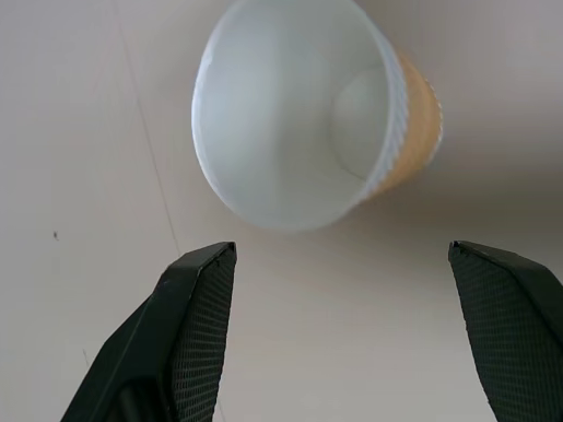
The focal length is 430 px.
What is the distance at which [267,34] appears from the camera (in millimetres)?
149

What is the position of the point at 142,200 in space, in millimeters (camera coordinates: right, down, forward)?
(-95, -7, 301)

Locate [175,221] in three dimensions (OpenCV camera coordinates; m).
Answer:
(-0.069, 0.007, 0.285)

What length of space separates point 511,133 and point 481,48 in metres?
0.036

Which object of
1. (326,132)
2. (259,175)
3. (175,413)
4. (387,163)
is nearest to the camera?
(175,413)

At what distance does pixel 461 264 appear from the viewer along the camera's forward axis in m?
0.101

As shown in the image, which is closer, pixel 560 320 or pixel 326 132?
pixel 560 320

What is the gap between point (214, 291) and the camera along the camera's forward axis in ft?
0.283

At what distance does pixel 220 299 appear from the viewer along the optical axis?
9.1 cm

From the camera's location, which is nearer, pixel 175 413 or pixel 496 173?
pixel 175 413

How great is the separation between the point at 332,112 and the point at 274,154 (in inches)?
2.01

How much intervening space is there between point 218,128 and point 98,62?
0.199 metres

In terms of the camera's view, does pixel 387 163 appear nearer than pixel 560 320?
No

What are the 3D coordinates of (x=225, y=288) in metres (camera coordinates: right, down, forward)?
(-0.013, 0.018, 0.099)

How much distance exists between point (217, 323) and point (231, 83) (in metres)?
0.093

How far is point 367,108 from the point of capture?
193 mm

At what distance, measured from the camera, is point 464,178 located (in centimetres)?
18.0

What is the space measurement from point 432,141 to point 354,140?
0.124 ft

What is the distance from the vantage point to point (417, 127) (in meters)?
0.139

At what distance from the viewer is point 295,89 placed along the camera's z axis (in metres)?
0.169

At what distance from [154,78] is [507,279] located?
25.3cm

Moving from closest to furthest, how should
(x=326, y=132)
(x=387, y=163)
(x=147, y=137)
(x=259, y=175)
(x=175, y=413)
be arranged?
(x=175, y=413) → (x=387, y=163) → (x=259, y=175) → (x=326, y=132) → (x=147, y=137)

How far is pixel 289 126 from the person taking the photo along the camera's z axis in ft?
0.555
